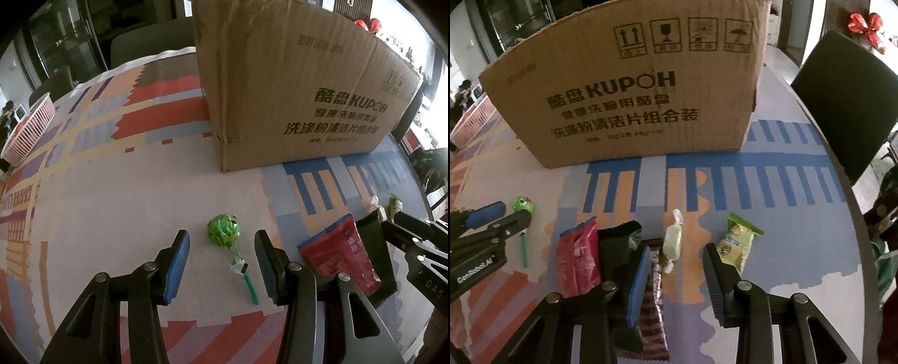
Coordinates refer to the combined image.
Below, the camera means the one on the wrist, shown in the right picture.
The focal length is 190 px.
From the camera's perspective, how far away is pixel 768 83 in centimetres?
26.7

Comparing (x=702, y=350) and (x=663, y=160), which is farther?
(x=663, y=160)

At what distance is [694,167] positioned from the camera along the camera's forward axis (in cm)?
18.5

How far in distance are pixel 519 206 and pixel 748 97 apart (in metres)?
0.24

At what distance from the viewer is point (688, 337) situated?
106mm

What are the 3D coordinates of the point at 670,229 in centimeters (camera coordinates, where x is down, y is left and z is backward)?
(3.4, 0.2, -13.8)

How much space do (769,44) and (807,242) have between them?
144.03 inches

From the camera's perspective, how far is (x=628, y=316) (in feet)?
0.19

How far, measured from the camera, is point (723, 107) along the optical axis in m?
0.14

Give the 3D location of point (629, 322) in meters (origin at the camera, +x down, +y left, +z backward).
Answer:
(0.053, 0.017, -0.058)

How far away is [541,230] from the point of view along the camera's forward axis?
6.48 inches

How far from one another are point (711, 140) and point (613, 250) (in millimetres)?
126

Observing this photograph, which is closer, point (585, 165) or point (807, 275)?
point (807, 275)

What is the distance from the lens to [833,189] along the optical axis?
156mm

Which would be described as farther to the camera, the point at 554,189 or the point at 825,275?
the point at 554,189

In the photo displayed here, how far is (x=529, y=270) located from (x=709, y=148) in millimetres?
223

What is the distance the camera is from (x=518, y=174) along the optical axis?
0.21 meters
